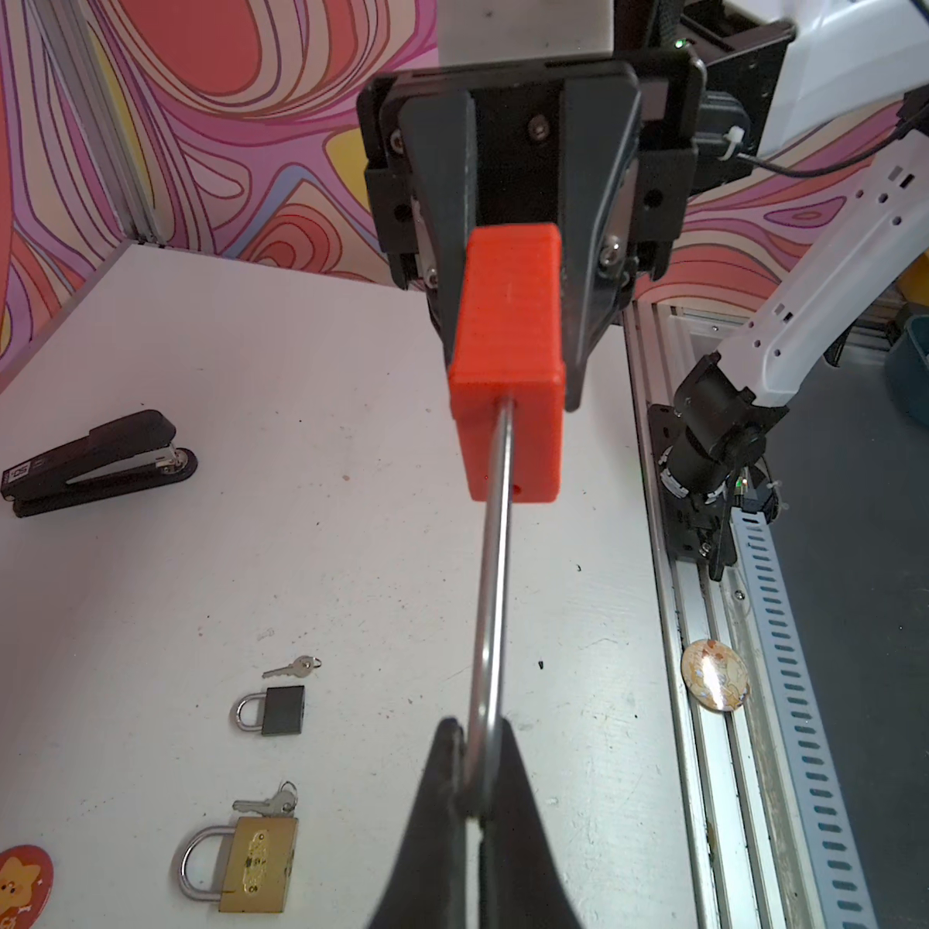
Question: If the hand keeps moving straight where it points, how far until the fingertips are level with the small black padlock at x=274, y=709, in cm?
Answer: Around 21.7cm to go.

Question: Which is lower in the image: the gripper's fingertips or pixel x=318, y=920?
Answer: Pixel x=318, y=920 is lower in the image.

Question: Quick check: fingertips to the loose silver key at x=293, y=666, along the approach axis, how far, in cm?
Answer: Close to 25.2cm.

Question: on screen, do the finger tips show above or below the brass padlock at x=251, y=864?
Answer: The finger tips appear above the brass padlock at x=251, y=864 in the picture.

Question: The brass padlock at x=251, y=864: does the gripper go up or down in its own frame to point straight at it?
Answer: It's down in the gripper's frame.

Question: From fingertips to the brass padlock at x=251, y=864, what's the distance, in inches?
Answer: 13.6in in a straight line.

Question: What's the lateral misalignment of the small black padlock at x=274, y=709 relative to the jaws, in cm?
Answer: Close to 14.5cm to the left.

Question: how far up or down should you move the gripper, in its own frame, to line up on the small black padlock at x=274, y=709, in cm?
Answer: Go 25.5cm down.

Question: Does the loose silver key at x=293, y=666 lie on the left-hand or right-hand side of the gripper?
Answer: Easy: left.

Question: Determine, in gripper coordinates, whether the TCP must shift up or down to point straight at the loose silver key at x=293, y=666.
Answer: The gripper should go down.

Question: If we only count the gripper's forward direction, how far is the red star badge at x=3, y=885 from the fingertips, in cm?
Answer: Still 12.3cm.

